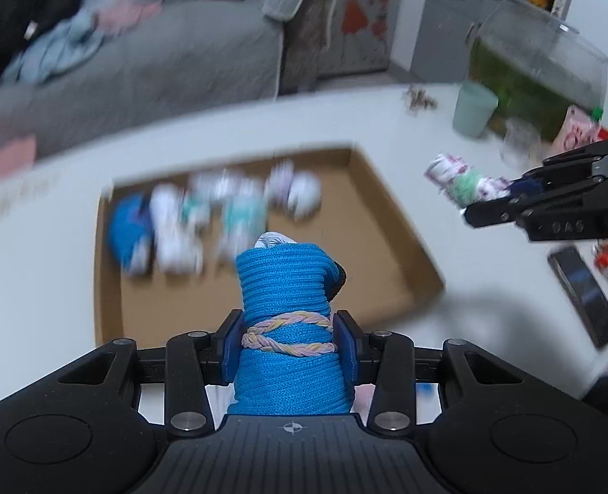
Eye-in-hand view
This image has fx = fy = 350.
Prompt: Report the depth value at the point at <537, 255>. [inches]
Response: 16 inches.

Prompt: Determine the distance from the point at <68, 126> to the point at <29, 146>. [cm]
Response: 15 centimeters.

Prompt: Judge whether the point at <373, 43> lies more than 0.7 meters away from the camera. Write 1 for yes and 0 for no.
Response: 1

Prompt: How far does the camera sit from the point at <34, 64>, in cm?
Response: 74 centimeters.

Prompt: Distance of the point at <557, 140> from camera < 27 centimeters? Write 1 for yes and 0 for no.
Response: 0

